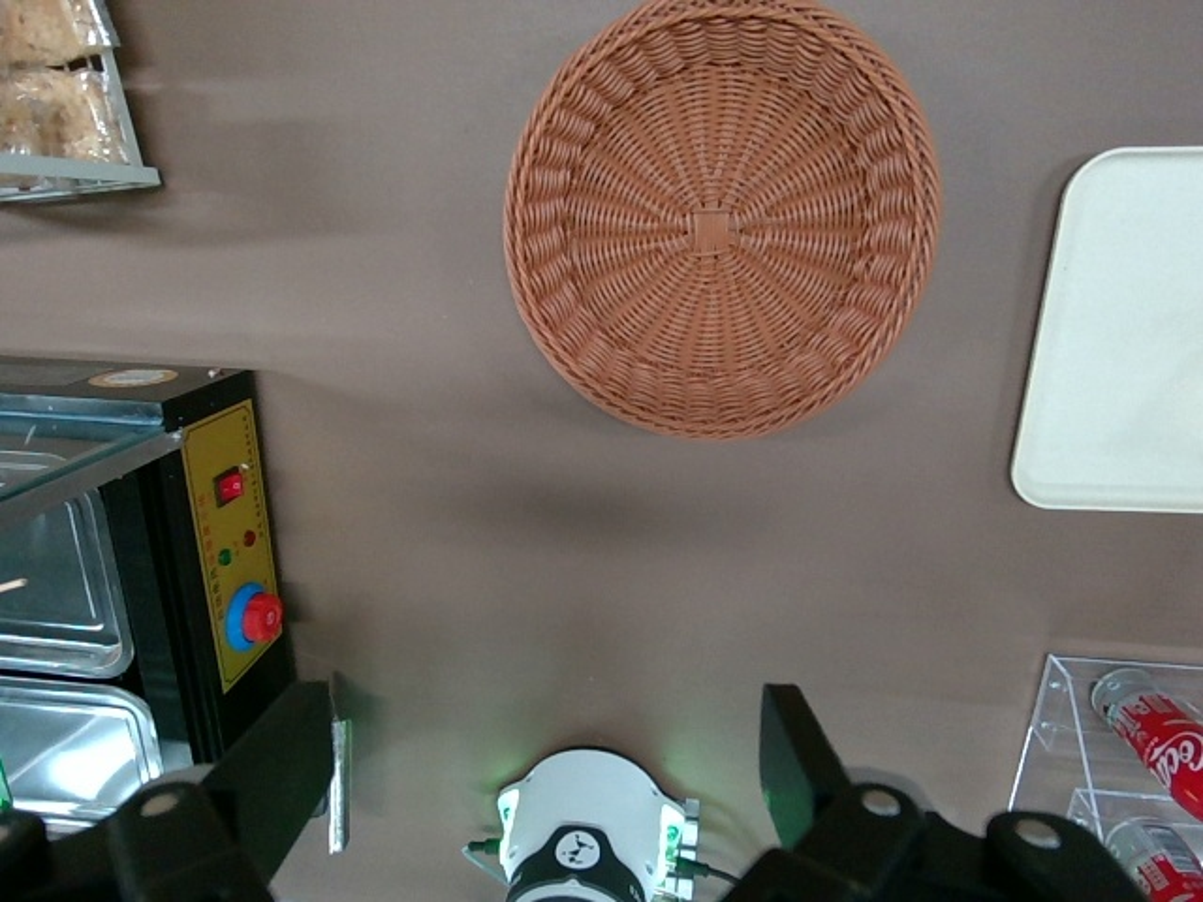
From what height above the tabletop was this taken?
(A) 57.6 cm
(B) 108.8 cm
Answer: (A) 57.6 cm
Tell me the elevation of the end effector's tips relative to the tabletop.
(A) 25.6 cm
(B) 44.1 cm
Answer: (B) 44.1 cm
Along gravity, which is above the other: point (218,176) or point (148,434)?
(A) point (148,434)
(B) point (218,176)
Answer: (A) point (148,434)
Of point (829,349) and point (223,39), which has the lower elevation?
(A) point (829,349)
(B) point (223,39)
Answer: (B) point (223,39)
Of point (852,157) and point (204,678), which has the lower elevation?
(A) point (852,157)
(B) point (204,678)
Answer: (A) point (852,157)
